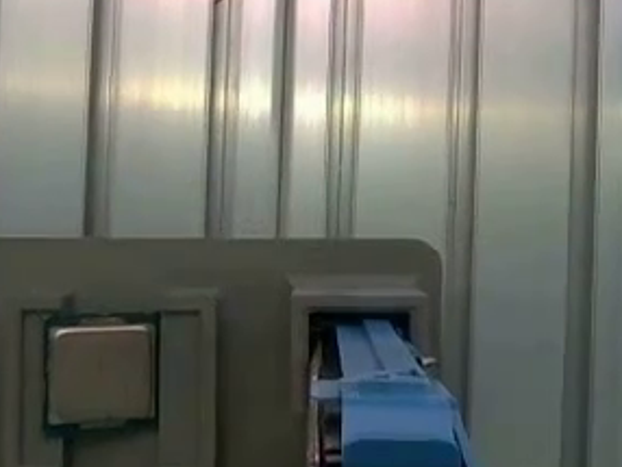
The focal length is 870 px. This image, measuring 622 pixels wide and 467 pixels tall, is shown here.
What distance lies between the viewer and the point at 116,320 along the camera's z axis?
27.0 cm

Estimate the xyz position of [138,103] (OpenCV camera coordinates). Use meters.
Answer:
(-0.057, -0.043, 0.284)

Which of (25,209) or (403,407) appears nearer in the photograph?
(403,407)

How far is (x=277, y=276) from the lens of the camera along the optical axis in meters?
0.275

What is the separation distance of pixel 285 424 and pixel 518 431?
7.6 centimetres

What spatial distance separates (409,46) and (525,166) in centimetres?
5.5

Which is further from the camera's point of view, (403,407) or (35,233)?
(35,233)

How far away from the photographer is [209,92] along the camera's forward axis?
285 millimetres

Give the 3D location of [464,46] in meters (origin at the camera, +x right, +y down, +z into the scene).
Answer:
(0.051, -0.062, 0.284)

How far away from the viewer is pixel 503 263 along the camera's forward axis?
28.3 cm

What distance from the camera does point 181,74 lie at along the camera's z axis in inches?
11.15

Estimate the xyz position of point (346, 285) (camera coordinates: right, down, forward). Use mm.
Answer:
(11, 15, 256)

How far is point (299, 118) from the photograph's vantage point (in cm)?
28.3

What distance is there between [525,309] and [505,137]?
2.24 inches

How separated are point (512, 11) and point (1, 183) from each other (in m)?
0.178

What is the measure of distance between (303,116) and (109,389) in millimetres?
106

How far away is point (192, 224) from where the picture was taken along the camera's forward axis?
0.282 meters

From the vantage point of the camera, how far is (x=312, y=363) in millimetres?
226

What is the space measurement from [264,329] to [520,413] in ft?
0.290

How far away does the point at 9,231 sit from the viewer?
11.14 inches
